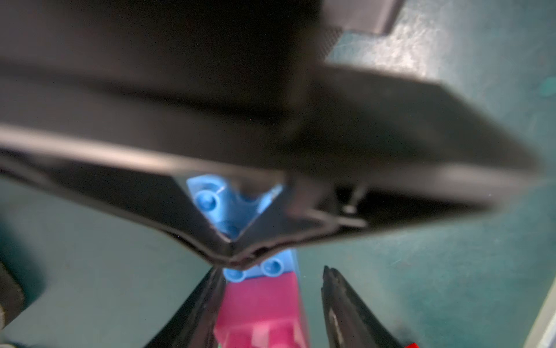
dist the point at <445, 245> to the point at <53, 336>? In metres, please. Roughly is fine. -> 0.44 m
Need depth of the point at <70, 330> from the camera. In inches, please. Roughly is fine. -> 9 in
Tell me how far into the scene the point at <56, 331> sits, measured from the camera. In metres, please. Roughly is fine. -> 0.23 m
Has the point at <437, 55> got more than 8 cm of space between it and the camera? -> Yes
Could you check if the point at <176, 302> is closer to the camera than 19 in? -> Yes
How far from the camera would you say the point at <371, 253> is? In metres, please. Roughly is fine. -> 0.17 m
